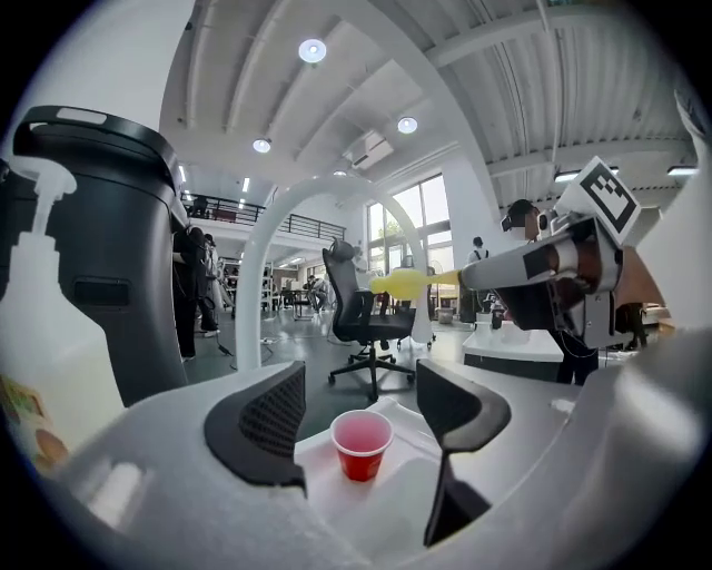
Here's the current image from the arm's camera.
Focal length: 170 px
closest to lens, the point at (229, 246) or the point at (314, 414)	The point at (314, 414)
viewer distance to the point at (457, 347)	187 cm
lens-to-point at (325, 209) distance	620 cm
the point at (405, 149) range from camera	416 cm
